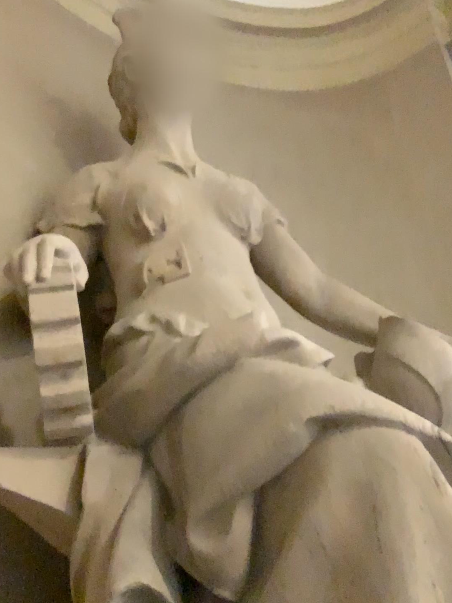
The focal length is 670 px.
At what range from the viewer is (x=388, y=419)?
139 cm

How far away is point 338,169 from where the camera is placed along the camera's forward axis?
3892mm

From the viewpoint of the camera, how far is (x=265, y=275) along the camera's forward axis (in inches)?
106

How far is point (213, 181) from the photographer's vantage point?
259cm

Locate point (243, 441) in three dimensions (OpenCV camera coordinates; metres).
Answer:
(0.04, 0.31, 1.46)

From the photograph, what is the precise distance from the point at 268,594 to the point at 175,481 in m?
0.40

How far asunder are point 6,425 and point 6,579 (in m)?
0.50

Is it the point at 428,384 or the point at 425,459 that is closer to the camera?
the point at 425,459

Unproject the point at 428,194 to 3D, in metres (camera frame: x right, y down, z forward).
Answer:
(1.09, -0.58, 3.66)

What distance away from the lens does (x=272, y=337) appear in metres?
1.79

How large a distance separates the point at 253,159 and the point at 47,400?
8.33 feet

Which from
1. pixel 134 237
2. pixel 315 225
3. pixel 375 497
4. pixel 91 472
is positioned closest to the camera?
pixel 375 497

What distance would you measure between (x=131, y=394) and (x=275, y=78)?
9.82 ft

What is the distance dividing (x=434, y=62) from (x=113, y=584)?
3.54m

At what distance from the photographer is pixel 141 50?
9.06ft

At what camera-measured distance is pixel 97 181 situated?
2.56 meters

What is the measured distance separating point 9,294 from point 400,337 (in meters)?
1.38

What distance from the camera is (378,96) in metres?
4.08

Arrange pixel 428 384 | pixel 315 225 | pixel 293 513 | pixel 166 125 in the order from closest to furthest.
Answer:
1. pixel 293 513
2. pixel 428 384
3. pixel 166 125
4. pixel 315 225

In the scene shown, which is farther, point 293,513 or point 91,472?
point 91,472

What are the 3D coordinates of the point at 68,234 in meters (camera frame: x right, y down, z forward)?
(-0.58, -0.25, 2.50)

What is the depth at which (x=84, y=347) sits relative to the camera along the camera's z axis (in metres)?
2.50
